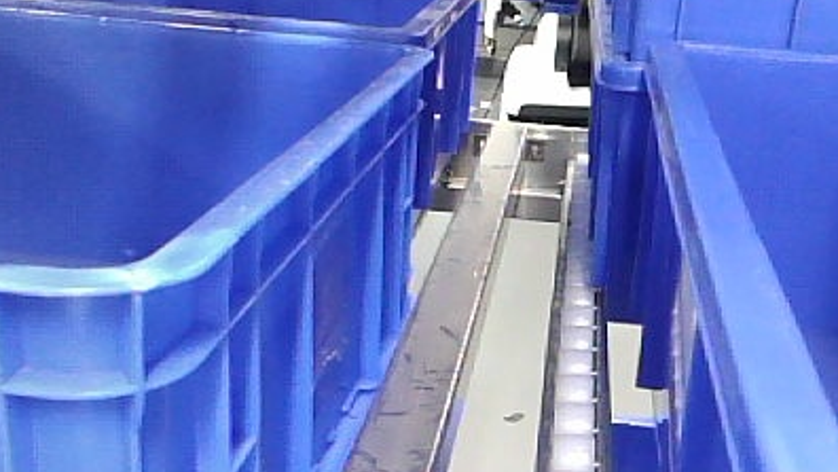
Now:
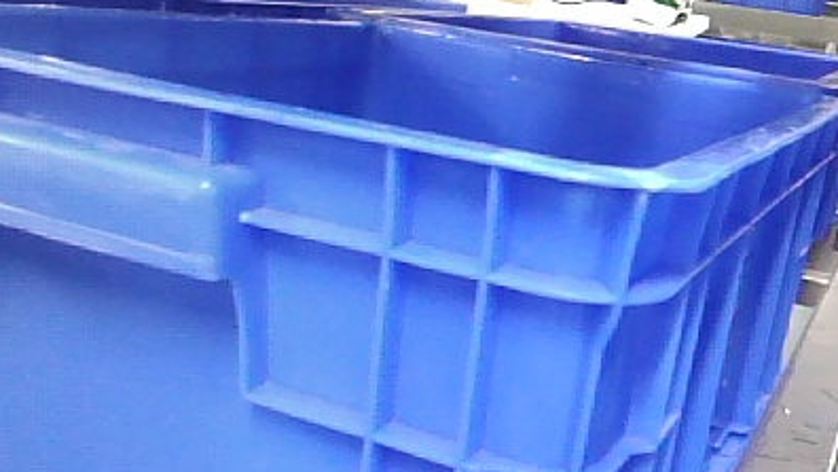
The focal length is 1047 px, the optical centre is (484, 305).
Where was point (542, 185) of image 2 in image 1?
[32, 300]
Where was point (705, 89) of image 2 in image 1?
[297, 50]
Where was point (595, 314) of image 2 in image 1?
[122, 401]
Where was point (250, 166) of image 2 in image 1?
out of view
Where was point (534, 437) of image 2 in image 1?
out of view
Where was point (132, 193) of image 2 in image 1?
out of view
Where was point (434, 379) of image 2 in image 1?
out of view
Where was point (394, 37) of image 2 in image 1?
out of view
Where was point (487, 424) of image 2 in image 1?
out of view
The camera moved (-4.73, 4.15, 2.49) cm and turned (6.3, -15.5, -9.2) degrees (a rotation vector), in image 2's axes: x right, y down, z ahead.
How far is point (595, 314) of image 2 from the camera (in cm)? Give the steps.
Match in image 1: (122, 401)
Lens distortion: small
Without the rotation = (122, 401) rotated by (-6.3, 15.5, 9.2) degrees = (396, 475)
Shift in x = 396 − 595 = -199 px
Pixels from centre = 396 − 484 = -88 px
Depth = (focal length × move right − pixels from centre × move ahead) / shift = (1047 × (-4.73) − (-88) × 2.49) / (-199) = (-4952.31 − (-219.12)) / (-199) = -4733.19 / (-199) = 23.8 cm
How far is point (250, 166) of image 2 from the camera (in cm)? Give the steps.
Match in image 1: out of view, so can't triangulate
Estimated depth ≈ 25.7 cm
